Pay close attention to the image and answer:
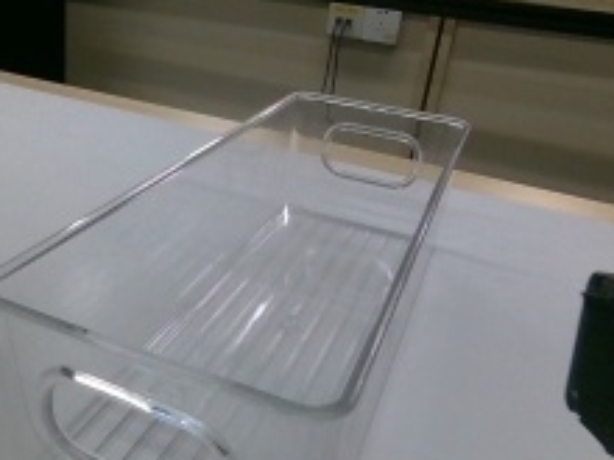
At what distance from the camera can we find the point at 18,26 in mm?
1262

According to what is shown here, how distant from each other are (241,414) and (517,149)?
1511 millimetres

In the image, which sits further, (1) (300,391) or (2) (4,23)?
(2) (4,23)

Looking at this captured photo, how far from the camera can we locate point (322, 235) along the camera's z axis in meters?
0.355

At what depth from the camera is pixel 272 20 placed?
1.542m

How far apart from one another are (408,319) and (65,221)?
0.644 feet

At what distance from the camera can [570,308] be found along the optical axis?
1.049 feet

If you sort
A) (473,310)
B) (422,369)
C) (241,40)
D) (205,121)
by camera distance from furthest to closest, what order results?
1. (241,40)
2. (205,121)
3. (473,310)
4. (422,369)

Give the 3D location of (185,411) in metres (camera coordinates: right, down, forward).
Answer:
(-0.028, 0.041, 0.134)

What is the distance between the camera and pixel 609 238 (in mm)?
400

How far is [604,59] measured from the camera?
1.401 m

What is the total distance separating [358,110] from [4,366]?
0.249 m

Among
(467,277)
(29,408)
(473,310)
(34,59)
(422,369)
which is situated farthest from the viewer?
(34,59)

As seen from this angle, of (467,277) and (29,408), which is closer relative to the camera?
(29,408)

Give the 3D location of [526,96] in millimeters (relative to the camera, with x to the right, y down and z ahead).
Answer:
(489, -303, 1474)

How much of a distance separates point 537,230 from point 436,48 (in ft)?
3.851

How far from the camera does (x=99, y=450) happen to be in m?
0.193

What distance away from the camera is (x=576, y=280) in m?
0.346

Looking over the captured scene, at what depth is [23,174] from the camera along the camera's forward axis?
1.257 feet

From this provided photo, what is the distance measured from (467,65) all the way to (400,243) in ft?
4.027

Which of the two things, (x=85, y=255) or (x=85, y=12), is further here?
(x=85, y=12)

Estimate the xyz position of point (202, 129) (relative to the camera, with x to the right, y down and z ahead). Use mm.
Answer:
(-87, -83, 497)

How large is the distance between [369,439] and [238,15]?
1.487 m
